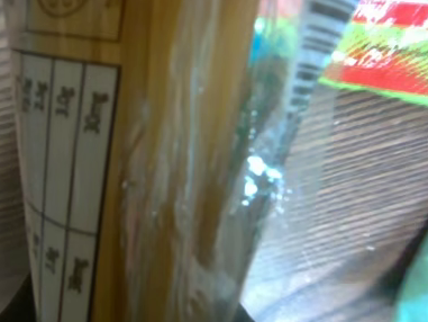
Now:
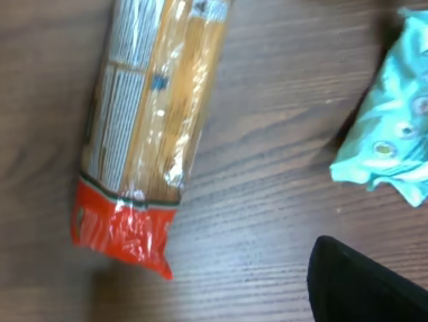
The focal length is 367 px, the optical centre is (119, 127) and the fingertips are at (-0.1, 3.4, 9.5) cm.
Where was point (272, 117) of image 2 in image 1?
[293, 282]
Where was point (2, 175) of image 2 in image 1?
out of view
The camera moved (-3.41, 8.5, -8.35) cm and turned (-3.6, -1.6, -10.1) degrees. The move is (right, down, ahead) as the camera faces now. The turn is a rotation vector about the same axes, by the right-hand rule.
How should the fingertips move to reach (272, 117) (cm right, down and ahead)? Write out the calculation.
Match in image 1: (293, 282)
Lens distortion: small
Corrected for the turn = (293, 282) rotated by (3.6, 1.6, 10.1) degrees = (273, 286)
Disparity in y = 286 - 117 = 169 px
Pixels from centre = 286 - 127 = 159 px
Depth = (focal length * move down - pixels from centre * move ahead) / disparity = (367 * 8.5 - 159 * (-8.35)) / 169 = (3119.5 - (-1327.65)) / 169 = 4447.15 / 169 = 26.3 cm
Right of the camera = (x - centre x) * depth / focal length = (272 - 119) * 26.3 / 367 = 11.0 cm
Down from the camera = (y - centre y) * depth / focal length = (117 - 127) * 26.3 / 367 = -0.7 cm
Offset = (right, down, depth) - fingertips = (11.0, -0.7, 26.3) - (-0.1, 3.4, 9.5) = (11.1, -4.1, 16.8) cm
Between the fingers? no
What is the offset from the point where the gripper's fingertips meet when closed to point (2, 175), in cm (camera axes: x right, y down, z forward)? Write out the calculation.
Match in image 1: out of view, so can't triangulate
Estimated depth: about 28.9 cm
Right of the camera = (x - centre x) * depth / focal length = (2 - 119) * 28.9 / 367 = -9.2 cm
Down from the camera = (y - centre y) * depth / focal length = (175 - 127) * 28.9 / 367 = 3.8 cm
Offset = (right, down, depth) - fingertips = (-9.2, 3.8, 28.9) - (-0.1, 3.4, 9.5) = (-9.1, 0.4, 19.4) cm
Between the fingers? no
